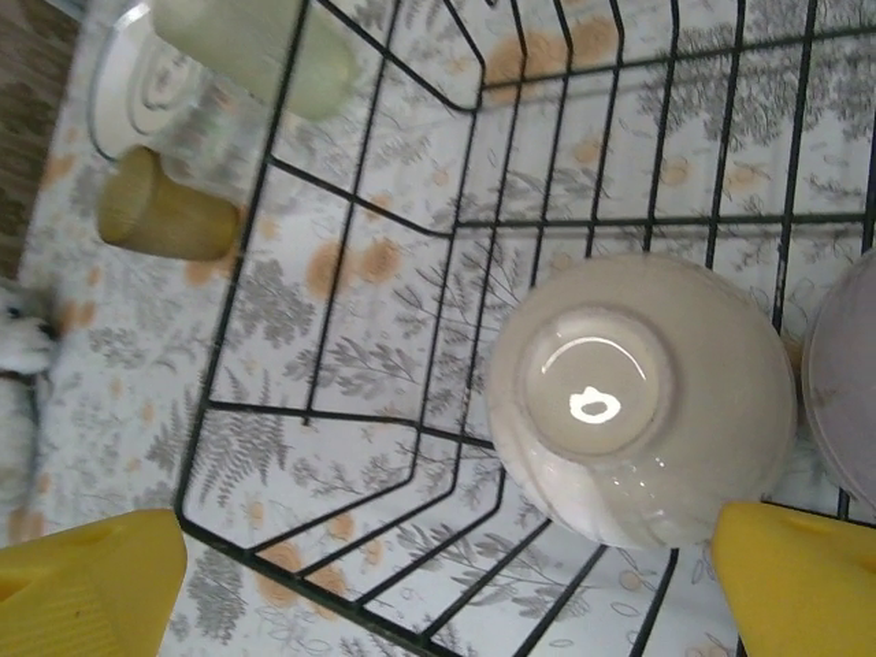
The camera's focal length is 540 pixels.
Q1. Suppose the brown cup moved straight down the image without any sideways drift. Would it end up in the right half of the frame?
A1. no

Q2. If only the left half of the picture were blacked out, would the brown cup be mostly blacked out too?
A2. yes

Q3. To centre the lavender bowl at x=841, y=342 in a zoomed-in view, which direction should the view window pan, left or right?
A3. right

